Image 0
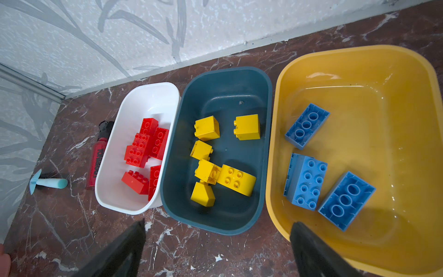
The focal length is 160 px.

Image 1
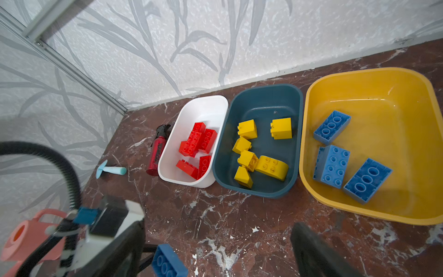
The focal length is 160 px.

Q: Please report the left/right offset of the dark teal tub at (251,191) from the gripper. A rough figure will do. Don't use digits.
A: seven centimetres to the right
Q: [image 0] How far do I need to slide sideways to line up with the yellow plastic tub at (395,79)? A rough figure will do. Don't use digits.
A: twenty-four centimetres to the right
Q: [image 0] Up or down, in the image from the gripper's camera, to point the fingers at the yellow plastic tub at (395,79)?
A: up
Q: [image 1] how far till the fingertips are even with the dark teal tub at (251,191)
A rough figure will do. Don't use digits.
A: fourteen centimetres
